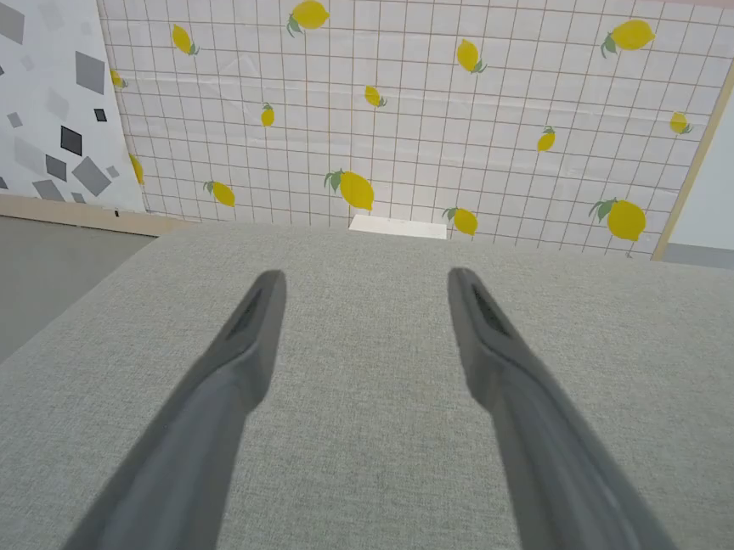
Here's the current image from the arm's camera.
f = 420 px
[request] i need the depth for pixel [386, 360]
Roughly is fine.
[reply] 11 inches
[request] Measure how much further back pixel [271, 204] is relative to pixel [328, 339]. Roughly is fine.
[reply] 28 inches
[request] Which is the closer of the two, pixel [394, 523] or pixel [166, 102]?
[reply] pixel [394, 523]
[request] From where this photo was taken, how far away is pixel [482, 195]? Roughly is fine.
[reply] 36 inches
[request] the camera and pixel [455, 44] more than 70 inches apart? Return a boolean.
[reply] false
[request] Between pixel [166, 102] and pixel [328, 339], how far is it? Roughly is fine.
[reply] 34 inches
